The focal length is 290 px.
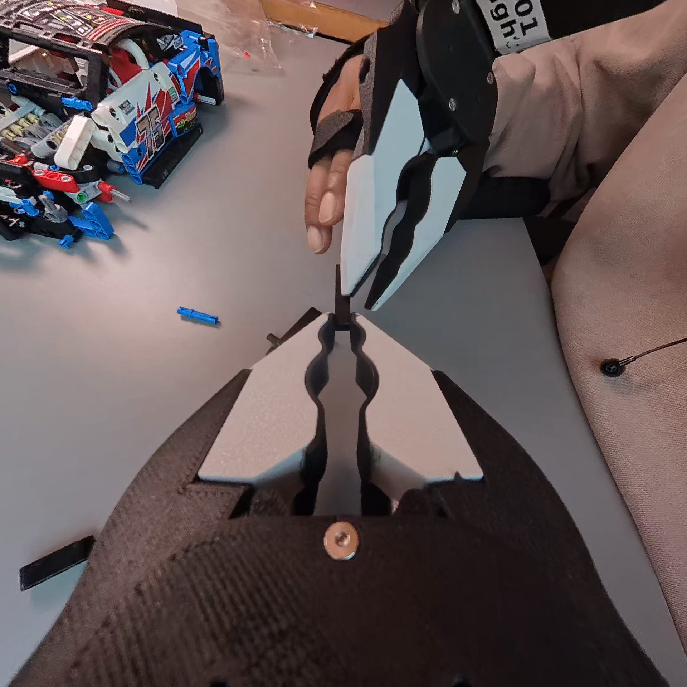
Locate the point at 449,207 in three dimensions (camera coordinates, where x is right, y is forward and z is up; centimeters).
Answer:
(6.2, 16.9, 8.0)

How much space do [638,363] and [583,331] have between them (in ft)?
0.125

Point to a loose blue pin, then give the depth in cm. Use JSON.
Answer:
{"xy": [197, 315], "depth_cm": 17.9}

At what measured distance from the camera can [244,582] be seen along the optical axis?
45 mm

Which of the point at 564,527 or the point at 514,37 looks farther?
the point at 514,37

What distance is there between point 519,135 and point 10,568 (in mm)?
445

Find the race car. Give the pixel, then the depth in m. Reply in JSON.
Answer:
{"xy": [93, 111], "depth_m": 0.198}

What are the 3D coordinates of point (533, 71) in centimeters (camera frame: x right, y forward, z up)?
(16.3, 24.7, 23.3)

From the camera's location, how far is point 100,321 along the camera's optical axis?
0.564ft

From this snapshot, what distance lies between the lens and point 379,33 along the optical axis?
0.411ft

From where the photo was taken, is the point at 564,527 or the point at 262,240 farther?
the point at 262,240

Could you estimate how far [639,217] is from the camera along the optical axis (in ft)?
0.657

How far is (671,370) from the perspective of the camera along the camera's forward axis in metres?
0.171

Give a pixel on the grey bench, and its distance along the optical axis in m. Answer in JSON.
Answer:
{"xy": [186, 390], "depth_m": 0.161}

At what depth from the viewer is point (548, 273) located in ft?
0.953

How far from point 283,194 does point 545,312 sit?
0.248m

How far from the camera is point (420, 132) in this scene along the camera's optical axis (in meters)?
0.147

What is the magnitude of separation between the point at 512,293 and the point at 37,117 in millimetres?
380

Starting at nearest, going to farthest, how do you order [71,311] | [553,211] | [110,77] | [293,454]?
[293,454] < [71,311] < [110,77] < [553,211]

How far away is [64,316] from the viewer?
6.67 inches
